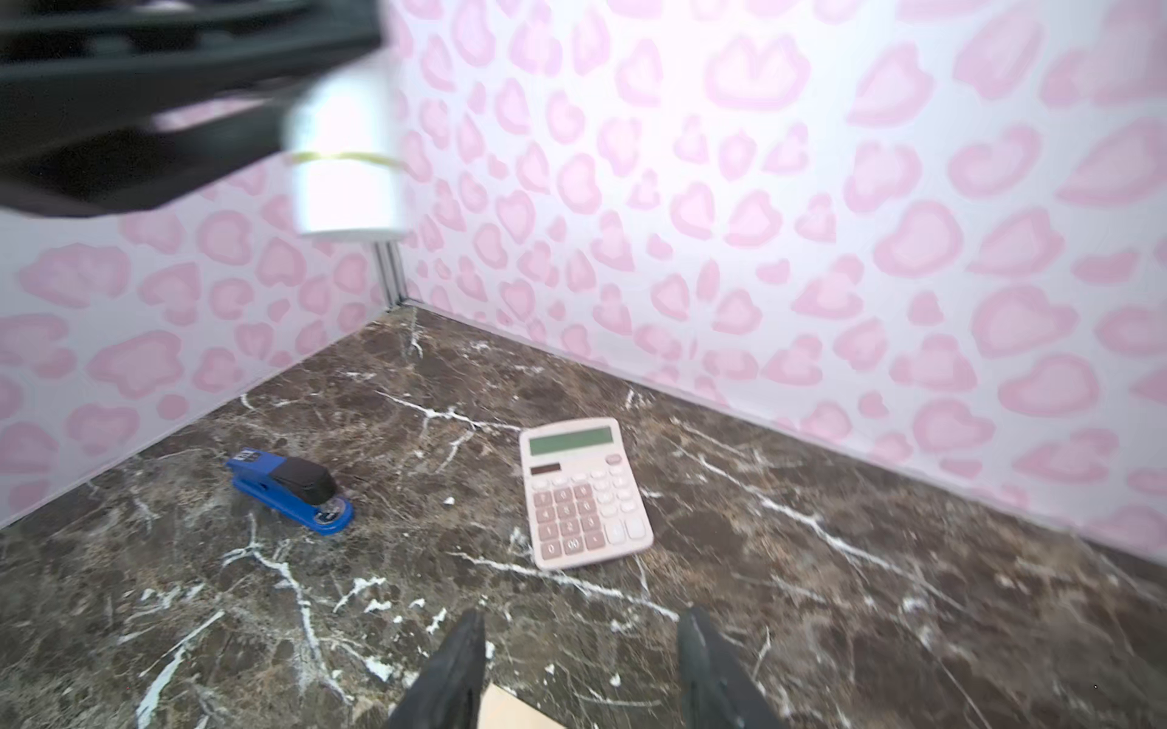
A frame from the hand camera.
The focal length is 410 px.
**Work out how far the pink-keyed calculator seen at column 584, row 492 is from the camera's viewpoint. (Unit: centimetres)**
Around 43.2 centimetres.

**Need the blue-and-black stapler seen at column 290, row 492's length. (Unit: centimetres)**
14.4 centimetres.

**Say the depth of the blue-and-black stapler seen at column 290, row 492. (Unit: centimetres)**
40.2 centimetres or so.

